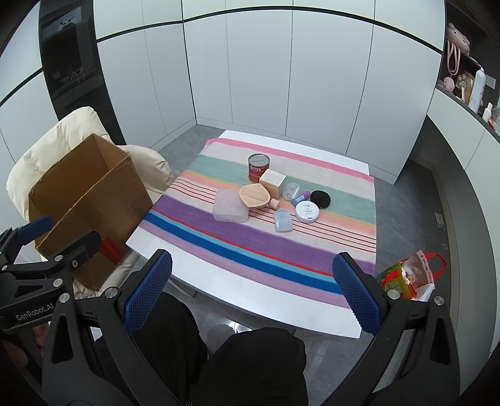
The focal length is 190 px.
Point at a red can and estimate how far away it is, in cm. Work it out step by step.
Position in the image: (257, 161)
Endpoints: (248, 168), (268, 168)
Size in the image = 268 − 248 = 20 px
Physical size ≈ 4.9 cm
Distance from the camera = focal length × physical size ÷ size in the image = 190 × 4.9 ÷ 20 = 46.6 cm
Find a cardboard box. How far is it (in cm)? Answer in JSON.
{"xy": [94, 189], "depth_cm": 28.0}
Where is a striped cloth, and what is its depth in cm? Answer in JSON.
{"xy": [294, 261], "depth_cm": 36.5}
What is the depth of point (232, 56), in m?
1.11
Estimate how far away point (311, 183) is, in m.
0.51
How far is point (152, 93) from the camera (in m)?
1.16
